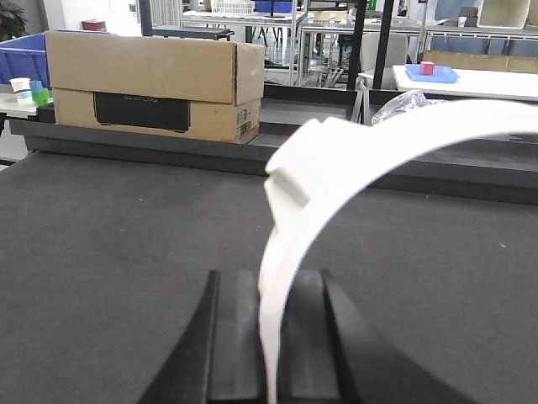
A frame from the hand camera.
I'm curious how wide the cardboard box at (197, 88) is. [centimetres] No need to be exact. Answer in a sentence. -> The estimated width of the cardboard box at (197, 88) is 22 centimeters.
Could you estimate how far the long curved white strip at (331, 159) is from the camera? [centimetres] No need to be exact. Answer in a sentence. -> Relative to the camera, the long curved white strip at (331, 159) sits at a depth of 10 centimeters.
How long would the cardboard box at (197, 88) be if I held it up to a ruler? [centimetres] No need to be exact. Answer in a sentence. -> The real-world length of the cardboard box at (197, 88) comes to approximately 50 centimeters.
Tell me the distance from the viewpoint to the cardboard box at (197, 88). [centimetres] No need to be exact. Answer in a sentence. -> The camera sees the cardboard box at (197, 88) at a depth of 93 centimeters.
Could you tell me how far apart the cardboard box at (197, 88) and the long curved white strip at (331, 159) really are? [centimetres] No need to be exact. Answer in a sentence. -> The actual distance between the cardboard box at (197, 88) and the long curved white strip at (331, 159) is close to 88 centimeters.
